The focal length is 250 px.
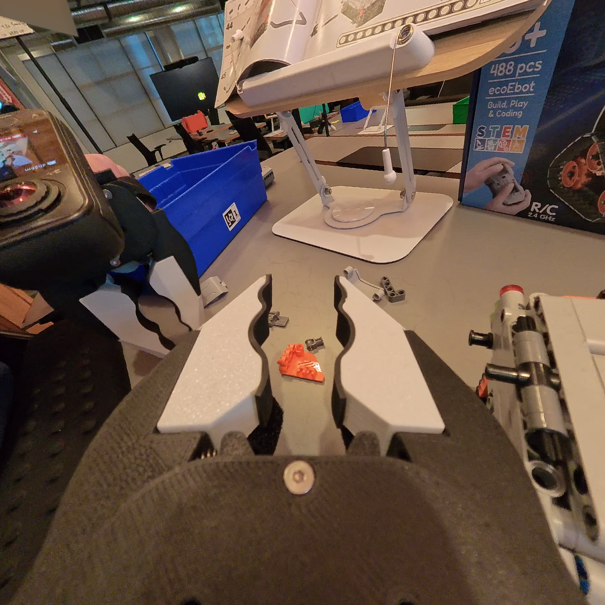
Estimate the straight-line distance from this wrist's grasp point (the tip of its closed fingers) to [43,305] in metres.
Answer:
0.451

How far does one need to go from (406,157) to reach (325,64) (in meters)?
0.126

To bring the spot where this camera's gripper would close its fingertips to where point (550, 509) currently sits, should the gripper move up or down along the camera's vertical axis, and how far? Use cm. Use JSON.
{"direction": "down", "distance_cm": 6.3}

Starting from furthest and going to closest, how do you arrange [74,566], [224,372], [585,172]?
[585,172]
[224,372]
[74,566]

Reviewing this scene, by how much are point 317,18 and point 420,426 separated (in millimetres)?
345

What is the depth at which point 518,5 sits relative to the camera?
0.147 meters

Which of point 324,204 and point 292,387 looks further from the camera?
point 324,204

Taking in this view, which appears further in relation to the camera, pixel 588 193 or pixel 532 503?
pixel 588 193

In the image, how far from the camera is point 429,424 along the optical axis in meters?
0.063

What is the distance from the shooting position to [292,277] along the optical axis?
0.311 m

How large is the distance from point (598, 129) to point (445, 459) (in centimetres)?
29.9

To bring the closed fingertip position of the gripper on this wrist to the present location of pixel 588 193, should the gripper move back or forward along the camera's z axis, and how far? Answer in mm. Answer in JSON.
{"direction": "forward", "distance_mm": 72}

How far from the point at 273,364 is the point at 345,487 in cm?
18.2

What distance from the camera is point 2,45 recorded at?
430.4 centimetres

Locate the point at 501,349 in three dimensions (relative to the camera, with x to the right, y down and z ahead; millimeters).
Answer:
(77, 18, 98)

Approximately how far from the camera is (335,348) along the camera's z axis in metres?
0.220

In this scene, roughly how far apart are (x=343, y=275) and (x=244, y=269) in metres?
0.141

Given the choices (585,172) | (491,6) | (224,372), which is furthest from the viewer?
(585,172)

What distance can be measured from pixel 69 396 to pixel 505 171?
48.1 cm

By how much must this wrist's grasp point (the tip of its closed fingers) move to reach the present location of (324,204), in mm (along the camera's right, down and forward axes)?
(36, -146, 265)

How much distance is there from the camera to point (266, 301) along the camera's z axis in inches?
4.92

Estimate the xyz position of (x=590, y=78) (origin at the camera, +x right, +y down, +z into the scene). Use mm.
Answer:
(213, -166, 188)

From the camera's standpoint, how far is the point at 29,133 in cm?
12.0

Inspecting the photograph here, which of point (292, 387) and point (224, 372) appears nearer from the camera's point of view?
point (224, 372)

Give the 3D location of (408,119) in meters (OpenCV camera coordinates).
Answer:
(0.803, -1.388, 1.922)

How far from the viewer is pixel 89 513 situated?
0.047 metres

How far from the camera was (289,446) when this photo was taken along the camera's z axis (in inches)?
6.84
